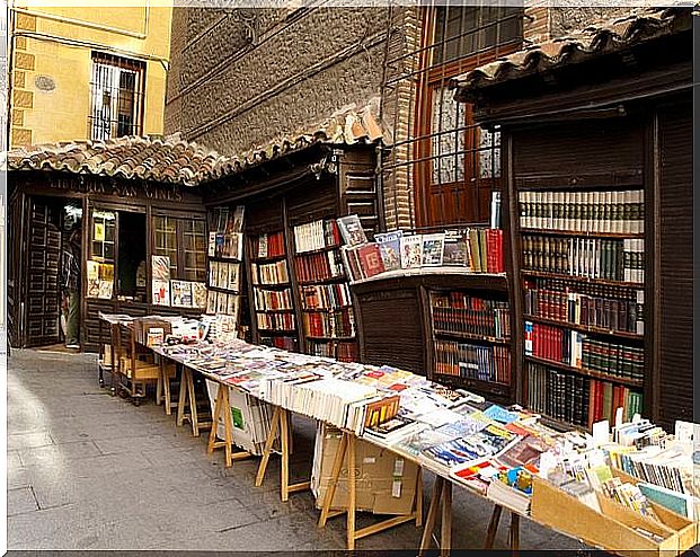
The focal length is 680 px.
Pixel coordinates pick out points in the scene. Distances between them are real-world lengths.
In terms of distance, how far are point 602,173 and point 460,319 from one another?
1792mm

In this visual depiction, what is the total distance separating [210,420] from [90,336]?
14.4ft

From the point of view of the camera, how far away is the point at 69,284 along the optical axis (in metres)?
10.5

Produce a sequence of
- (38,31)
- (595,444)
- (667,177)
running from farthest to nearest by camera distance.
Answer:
1. (38,31)
2. (667,177)
3. (595,444)

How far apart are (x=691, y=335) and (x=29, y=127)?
11.5 m

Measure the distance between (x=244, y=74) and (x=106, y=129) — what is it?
3.93 metres

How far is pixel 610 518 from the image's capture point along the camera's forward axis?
6.27 feet

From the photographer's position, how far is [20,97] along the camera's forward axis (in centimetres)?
1177

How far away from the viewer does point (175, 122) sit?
12.8 meters

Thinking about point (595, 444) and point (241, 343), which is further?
point (241, 343)

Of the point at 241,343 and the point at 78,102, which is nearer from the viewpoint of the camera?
the point at 241,343

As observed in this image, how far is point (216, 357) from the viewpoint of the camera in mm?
5094

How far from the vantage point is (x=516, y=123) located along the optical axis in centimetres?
460

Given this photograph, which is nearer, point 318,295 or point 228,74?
point 318,295

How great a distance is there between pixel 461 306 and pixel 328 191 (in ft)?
6.50

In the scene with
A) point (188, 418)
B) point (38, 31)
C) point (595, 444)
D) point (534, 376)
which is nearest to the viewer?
point (595, 444)

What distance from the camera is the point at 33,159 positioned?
28.1 ft

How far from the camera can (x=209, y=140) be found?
11125 millimetres

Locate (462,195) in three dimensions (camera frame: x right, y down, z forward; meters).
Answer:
(1.01, -0.74, 6.07)

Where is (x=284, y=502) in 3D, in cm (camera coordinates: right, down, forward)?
(-37, 128, 387)

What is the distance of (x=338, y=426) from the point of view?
3.16 metres

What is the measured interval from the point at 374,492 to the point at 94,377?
17.4 feet

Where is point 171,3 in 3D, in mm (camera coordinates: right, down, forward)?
(-3531, -5441, 13445)
